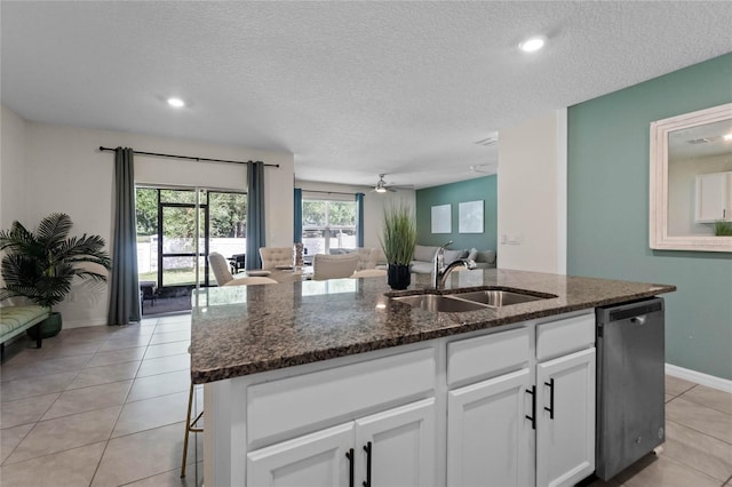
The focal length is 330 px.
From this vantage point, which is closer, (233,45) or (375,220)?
(233,45)

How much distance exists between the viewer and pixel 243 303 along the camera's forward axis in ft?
4.65

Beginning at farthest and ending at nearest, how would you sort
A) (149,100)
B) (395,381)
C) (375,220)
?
(375,220)
(149,100)
(395,381)

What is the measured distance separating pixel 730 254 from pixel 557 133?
5.86 ft

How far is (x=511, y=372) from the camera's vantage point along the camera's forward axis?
121 centimetres

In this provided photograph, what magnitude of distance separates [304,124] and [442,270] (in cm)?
291

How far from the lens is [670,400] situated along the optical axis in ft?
7.63

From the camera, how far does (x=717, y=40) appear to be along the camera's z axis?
7.43ft

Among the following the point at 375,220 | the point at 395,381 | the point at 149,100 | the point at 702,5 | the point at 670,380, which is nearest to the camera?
the point at 395,381

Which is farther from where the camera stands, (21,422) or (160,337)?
(160,337)

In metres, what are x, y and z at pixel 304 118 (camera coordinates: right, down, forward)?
(-0.71, -1.45, 3.77)

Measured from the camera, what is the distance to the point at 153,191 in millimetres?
4680

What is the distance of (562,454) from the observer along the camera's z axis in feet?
4.39

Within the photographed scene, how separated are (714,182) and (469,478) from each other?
300 cm

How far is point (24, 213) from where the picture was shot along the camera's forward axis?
3.87 metres

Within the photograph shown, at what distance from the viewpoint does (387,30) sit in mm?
2150

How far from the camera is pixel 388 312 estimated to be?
4.02 ft

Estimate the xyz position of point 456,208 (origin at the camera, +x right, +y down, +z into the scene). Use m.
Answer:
(2.28, -0.87, 8.13)

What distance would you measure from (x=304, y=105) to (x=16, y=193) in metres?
3.44

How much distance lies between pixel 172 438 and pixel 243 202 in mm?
3858

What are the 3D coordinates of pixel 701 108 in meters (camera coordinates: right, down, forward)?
(2.66, -1.07, 2.57)

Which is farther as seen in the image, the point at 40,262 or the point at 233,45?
the point at 40,262

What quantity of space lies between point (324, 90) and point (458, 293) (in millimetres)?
2323
